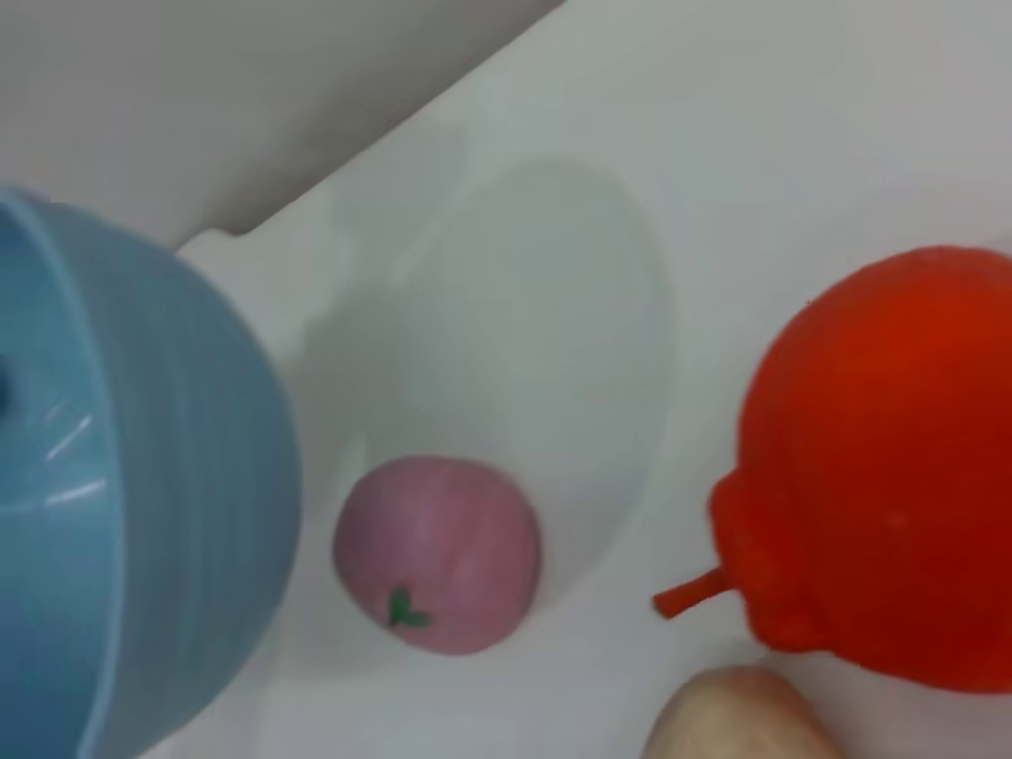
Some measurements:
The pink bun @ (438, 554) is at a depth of 27.9 centimeters.
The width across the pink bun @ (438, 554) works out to 6.5 centimeters.
